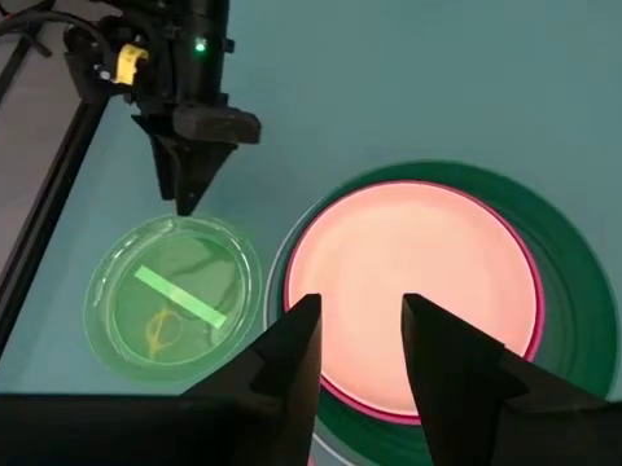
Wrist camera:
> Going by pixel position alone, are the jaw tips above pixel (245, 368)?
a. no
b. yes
b
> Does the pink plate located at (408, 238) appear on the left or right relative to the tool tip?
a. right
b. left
a
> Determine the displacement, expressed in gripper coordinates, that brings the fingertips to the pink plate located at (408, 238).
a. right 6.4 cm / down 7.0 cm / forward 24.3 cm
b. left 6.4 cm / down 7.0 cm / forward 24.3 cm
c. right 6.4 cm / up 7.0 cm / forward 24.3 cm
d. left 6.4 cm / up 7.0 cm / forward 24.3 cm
a
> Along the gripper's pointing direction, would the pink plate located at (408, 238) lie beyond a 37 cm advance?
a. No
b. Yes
a
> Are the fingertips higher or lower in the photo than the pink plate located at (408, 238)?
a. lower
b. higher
a
